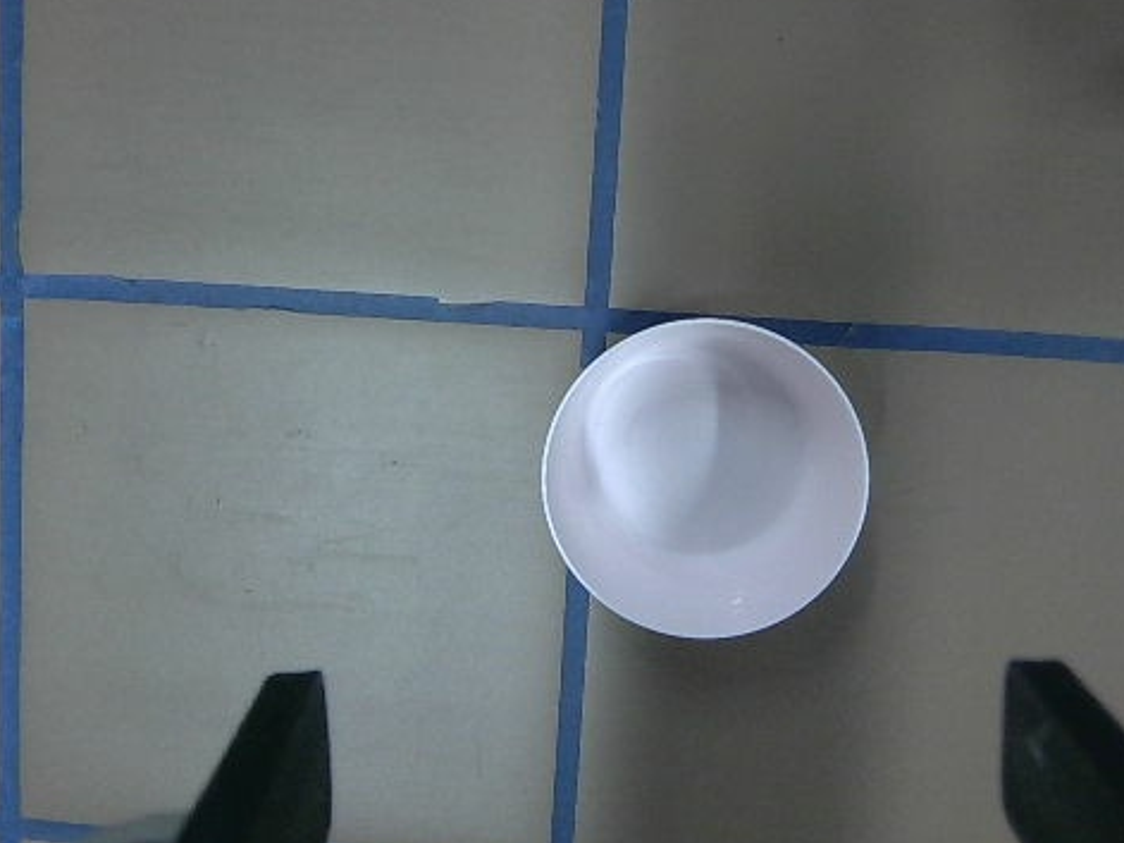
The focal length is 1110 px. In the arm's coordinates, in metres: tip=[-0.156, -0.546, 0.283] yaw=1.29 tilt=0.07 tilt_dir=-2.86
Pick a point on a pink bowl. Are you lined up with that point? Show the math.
Pink bowl: pixel (702, 476)
Spot straight below the gripper: (635, 397)
Error right in the image ≈ 0.027 m
Error up in the image ≈ -0.033 m
Image right, in the arm's axes = (cos(yaw), sin(yaw)) = (cos(1.29), sin(1.29)) = (0.277, 0.961)
Image up, in the arm's axes = (-sin(yaw), cos(yaw)) = (-0.961, 0.277)
Move = error right × image right + error up × image up = 0.027 × (0.277, 0.961) + (-0.033) × (-0.961, 0.277) = (0.039, 0.017) m
New position = tip + move = (-0.156, -0.546) + (0.039, 0.017) = (-0.117, -0.529) m
Distance to move = √(0.039² + 0.017²) = 0.043 m
Lined up (within 0.02 m)? 0.043 ≥ 0.02, so no
